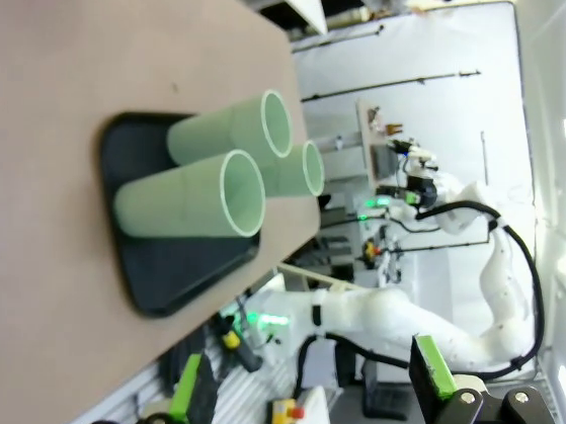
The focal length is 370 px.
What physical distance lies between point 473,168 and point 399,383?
1.936 meters

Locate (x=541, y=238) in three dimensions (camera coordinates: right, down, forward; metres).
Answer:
(3.023, 0.299, 3.576)

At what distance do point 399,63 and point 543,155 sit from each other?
2085 millimetres

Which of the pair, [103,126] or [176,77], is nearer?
[103,126]

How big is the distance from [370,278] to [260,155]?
2105 millimetres

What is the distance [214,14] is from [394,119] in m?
2.203

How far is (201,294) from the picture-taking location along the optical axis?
0.536 meters

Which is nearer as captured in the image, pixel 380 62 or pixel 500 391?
pixel 380 62

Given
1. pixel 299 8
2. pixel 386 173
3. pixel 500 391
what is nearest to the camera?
pixel 299 8

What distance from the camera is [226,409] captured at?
0.784 m

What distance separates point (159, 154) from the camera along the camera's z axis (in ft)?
1.594

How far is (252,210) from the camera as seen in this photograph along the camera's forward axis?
15.80 inches

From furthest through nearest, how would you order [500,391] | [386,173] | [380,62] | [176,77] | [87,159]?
1. [500,391]
2. [380,62]
3. [386,173]
4. [176,77]
5. [87,159]

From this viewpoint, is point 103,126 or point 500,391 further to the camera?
point 500,391

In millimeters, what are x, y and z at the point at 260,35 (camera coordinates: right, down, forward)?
(-55, -437, 844)

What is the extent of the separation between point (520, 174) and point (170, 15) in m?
2.860

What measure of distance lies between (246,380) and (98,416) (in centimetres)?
47.5

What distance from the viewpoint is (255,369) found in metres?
0.855

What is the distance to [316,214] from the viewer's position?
42.31 inches

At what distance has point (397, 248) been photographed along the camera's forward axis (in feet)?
8.517

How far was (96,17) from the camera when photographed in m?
0.382

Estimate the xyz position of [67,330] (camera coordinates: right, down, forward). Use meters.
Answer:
(-0.221, 0.121, 0.320)

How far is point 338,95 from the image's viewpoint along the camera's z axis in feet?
8.742
